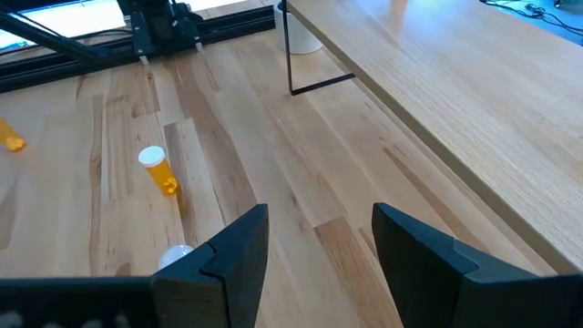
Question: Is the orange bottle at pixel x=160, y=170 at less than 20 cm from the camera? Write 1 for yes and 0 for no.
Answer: 0

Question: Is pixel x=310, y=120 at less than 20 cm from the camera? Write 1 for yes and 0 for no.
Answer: 0

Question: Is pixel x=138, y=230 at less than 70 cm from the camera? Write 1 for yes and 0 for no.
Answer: 1

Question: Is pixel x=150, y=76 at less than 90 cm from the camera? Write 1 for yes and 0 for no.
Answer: 1

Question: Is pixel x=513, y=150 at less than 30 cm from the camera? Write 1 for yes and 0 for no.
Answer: 1

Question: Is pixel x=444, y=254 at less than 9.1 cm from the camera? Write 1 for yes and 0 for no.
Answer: 1

